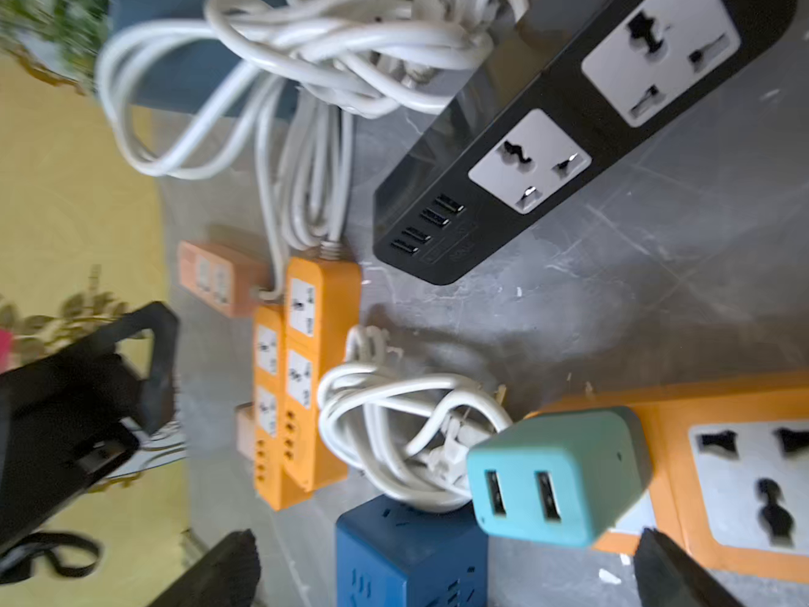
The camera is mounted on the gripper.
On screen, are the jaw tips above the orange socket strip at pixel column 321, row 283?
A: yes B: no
B
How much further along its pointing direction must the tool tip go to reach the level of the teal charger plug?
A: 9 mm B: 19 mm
B
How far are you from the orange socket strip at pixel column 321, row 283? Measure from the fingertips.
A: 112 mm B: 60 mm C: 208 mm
C
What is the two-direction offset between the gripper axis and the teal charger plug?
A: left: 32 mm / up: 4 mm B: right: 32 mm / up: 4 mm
B
